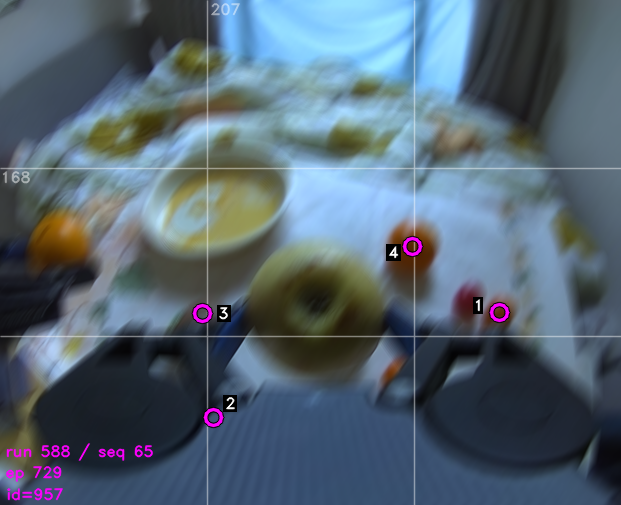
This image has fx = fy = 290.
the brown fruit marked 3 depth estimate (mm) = 234
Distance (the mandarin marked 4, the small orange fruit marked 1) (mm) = 119
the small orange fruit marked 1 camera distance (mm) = 246
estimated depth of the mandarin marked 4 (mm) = 287
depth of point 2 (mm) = 47
